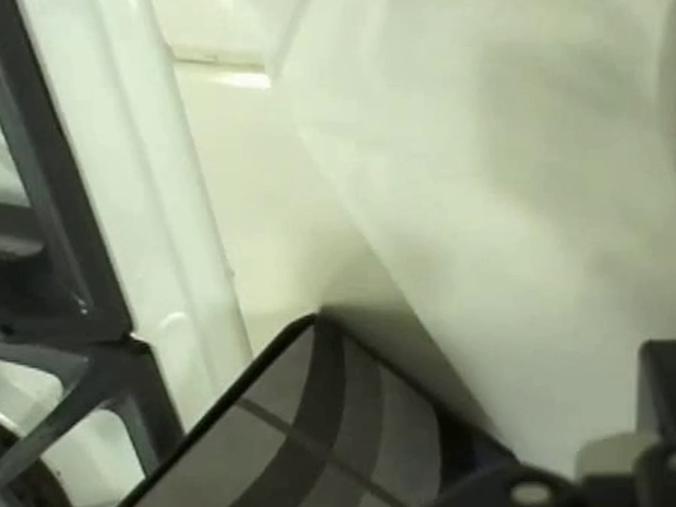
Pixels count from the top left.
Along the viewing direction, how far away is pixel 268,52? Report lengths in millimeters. 236 mm.
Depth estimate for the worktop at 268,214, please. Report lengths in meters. 0.267 m.
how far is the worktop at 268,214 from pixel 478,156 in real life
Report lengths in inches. 2.5 in.
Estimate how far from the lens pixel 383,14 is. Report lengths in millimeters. 217 mm.
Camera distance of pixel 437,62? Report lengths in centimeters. 21.6 cm.
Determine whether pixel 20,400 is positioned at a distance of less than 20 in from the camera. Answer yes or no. Yes.
